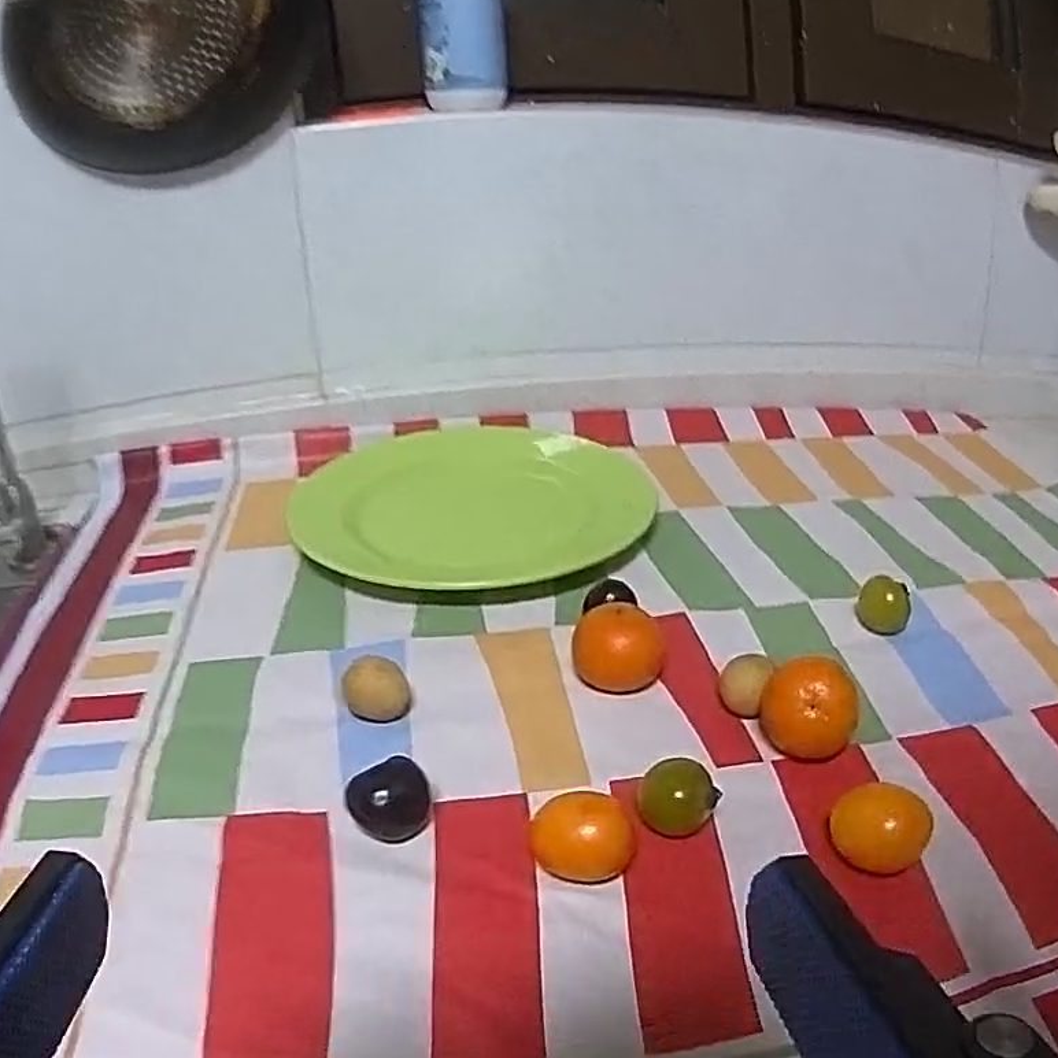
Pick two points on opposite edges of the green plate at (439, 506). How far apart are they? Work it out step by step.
True span ≈ 21.7 cm
Opposite edges: (287, 516), (656, 503)
Span in pixels = √((656 − 287)² + (516 − 503)²) = 369 px
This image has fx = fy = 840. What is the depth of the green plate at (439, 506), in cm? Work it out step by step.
Depth = focal length × true span ÷ span in pixels = 840 × 21.7 ÷ 369 = 49.4 cm
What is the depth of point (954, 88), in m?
0.534
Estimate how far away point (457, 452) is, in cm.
56.5
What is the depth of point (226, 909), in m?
0.275
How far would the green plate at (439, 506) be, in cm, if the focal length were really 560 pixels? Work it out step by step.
Depth = focal length × true span ÷ span in pixels = 560 × 21.7 ÷ 369 = 32.9 cm
